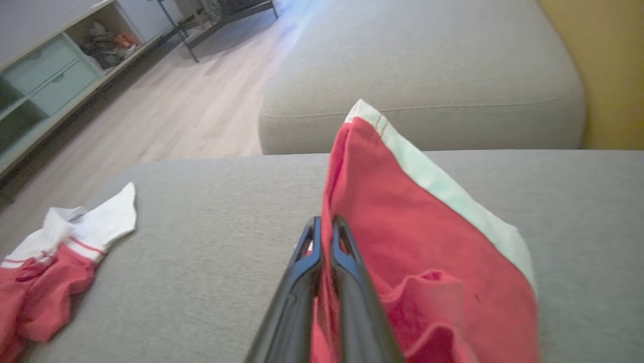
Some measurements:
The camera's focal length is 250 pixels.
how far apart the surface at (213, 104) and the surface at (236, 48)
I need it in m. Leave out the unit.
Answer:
0.71
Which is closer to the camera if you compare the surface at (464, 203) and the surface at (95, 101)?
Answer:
surface at (464, 203)
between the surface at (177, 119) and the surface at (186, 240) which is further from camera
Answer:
surface at (177, 119)
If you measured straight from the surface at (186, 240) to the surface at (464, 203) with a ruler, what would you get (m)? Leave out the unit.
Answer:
0.26
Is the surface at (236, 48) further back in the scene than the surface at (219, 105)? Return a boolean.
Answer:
True
